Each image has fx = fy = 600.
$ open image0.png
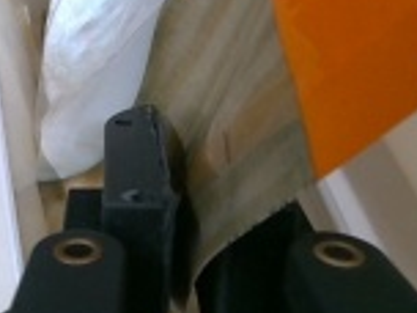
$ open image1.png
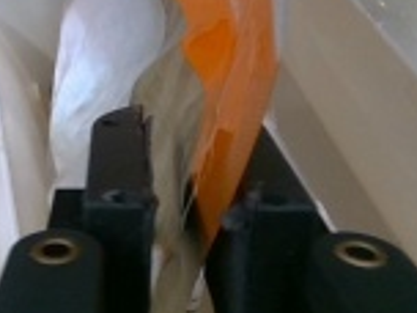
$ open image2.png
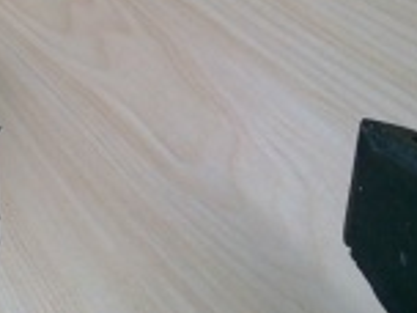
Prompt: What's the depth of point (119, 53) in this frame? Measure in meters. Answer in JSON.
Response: {"value_m": 0.290}

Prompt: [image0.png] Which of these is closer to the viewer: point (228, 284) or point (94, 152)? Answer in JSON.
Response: {"value": "point (228, 284)"}

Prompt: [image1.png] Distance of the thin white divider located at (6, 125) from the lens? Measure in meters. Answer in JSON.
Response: {"value_m": 0.168}

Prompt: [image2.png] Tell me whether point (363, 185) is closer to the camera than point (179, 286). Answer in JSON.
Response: {"value": true}

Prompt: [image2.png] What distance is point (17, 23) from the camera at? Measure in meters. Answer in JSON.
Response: {"value_m": 0.325}

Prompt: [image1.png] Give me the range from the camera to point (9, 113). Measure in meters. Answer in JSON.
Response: {"value_m": 0.174}

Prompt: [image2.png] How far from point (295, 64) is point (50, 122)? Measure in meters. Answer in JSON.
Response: {"value_m": 0.114}

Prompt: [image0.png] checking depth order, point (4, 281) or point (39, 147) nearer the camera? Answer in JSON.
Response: {"value": "point (39, 147)"}

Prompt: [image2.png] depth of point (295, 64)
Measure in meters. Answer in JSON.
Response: {"value_m": 0.262}

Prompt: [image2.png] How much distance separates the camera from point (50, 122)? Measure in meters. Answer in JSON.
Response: {"value_m": 0.275}

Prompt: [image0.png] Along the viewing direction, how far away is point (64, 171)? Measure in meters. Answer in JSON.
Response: {"value_m": 0.128}

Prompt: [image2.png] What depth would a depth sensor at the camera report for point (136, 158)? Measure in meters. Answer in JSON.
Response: {"value_m": 0.252}

